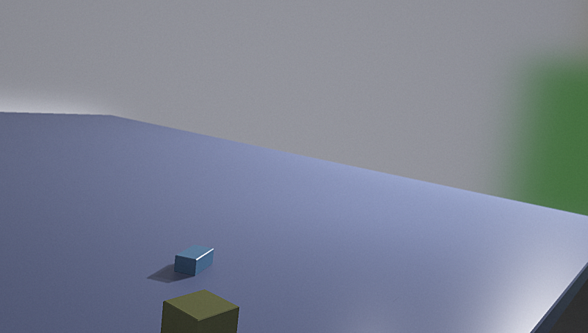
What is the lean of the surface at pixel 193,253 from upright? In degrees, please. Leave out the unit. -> 90
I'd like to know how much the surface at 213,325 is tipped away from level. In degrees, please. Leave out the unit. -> 90
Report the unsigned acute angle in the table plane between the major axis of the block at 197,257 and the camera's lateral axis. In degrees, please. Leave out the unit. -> 74
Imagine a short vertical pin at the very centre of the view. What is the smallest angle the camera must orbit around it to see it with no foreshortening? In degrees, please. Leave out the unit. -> 9
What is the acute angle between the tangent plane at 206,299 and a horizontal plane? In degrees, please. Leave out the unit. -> 0
